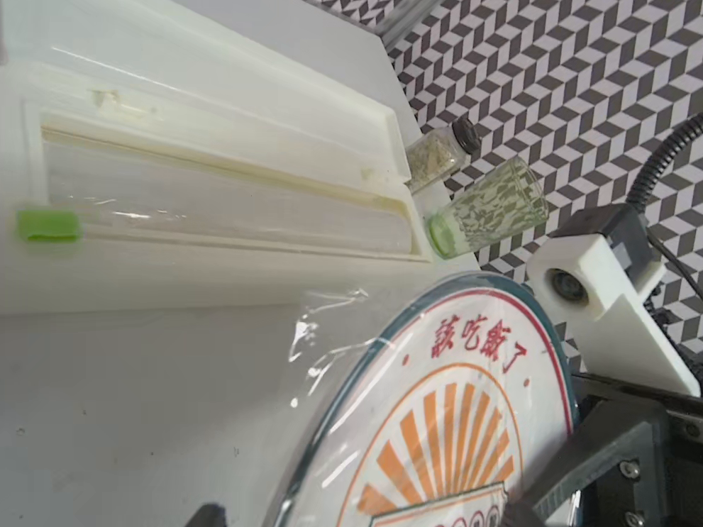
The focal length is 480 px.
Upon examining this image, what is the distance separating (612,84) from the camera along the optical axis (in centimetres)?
68.0

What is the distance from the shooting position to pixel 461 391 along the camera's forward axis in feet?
0.54

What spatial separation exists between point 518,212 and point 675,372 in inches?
14.47

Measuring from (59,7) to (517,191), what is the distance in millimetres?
480

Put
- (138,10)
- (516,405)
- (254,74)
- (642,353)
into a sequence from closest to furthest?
1. (516,405)
2. (642,353)
3. (138,10)
4. (254,74)

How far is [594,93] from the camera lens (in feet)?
2.28

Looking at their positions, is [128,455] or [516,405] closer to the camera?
[516,405]

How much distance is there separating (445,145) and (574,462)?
41.8 centimetres

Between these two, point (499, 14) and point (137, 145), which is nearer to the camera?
point (137, 145)

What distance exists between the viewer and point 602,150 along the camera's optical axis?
0.70 meters

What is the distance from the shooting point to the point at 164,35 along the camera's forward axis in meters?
0.28

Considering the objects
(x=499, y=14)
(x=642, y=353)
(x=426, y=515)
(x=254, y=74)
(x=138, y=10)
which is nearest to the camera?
(x=426, y=515)

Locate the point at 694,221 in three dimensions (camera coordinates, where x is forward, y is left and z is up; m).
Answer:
(0.657, -0.448, 0.055)

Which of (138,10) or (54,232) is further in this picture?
(138,10)

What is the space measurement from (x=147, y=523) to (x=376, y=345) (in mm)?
220

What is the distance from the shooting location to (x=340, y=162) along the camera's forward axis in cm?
40.7

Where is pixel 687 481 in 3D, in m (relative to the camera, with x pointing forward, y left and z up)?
(0.212, -0.137, -0.083)

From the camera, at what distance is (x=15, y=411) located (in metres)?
0.24

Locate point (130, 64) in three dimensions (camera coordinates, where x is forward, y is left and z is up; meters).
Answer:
(0.265, 0.131, 0.110)

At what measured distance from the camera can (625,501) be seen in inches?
8.39

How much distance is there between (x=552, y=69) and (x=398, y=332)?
0.71 m

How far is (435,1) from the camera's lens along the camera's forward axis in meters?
0.78

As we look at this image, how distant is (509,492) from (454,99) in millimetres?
710
